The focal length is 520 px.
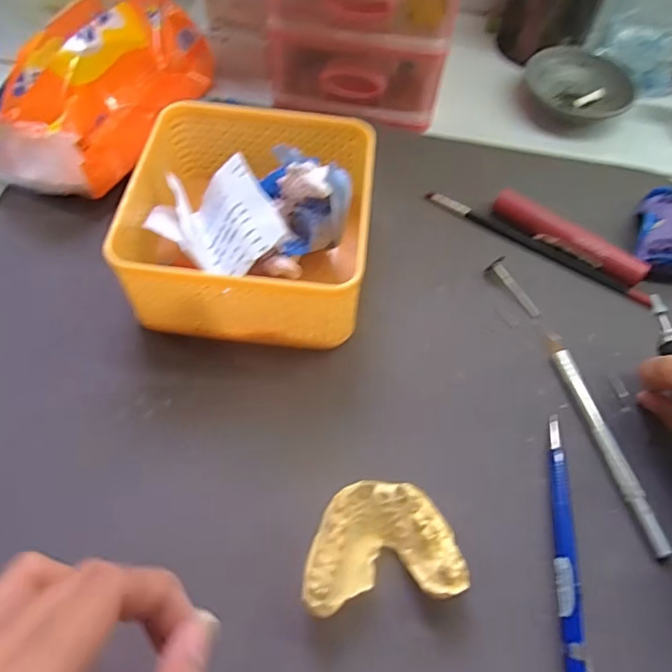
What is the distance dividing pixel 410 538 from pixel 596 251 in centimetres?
22.4

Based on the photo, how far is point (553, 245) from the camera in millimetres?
349

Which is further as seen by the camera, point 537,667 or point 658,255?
point 658,255

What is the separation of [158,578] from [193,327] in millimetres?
149

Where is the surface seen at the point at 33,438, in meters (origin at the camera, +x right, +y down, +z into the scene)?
(-0.178, 0.060, 0.304)

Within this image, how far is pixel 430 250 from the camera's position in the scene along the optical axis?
347 millimetres

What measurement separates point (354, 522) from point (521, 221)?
235 millimetres

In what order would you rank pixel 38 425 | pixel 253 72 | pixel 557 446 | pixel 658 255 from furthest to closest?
pixel 253 72
pixel 658 255
pixel 38 425
pixel 557 446

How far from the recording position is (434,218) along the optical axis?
0.36 metres

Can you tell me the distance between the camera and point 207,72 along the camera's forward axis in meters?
0.41

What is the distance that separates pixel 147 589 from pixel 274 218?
19.7 centimetres

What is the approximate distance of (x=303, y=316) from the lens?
277mm

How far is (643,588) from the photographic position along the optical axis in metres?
0.25

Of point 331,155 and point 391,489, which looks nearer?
point 391,489

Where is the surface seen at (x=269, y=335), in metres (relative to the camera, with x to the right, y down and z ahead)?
(-0.038, 0.000, 0.296)

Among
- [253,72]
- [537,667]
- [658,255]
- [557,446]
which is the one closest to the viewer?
[537,667]

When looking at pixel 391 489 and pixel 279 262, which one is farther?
pixel 279 262

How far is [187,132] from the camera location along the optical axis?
1.096 ft

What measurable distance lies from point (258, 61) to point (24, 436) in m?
0.34

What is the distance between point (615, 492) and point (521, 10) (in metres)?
0.41

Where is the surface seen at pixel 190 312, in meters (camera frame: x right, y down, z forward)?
(-0.080, -0.013, 0.283)

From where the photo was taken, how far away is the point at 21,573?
17.2cm

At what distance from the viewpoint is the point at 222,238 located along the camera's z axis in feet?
1.02
